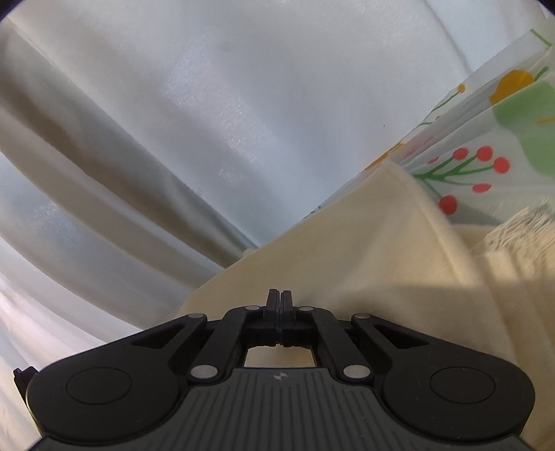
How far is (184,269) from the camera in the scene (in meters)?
0.358

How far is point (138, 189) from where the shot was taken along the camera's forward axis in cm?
27.8

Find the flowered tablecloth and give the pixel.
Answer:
[503, 138]

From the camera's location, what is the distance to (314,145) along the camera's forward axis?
249mm

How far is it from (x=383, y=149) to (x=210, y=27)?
210mm

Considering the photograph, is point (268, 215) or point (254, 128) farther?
point (268, 215)

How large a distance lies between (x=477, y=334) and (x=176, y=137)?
0.908 feet

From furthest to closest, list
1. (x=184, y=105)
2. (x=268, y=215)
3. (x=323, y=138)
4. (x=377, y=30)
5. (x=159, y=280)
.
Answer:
(x=159, y=280), (x=268, y=215), (x=323, y=138), (x=184, y=105), (x=377, y=30)

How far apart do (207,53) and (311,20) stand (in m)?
0.095

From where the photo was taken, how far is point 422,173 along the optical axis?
14.6 centimetres

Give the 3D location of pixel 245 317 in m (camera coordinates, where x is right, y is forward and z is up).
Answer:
(-0.013, 0.091, -0.030)

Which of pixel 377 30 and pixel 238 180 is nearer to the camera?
pixel 377 30

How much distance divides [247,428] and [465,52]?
0.319 meters

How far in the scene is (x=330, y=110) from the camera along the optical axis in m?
0.224

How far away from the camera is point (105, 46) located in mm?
157

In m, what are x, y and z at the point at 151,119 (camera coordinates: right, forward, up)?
(-0.129, 0.216, 0.116)

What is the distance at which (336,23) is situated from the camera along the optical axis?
0.164 m

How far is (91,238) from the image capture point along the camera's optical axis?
310 millimetres
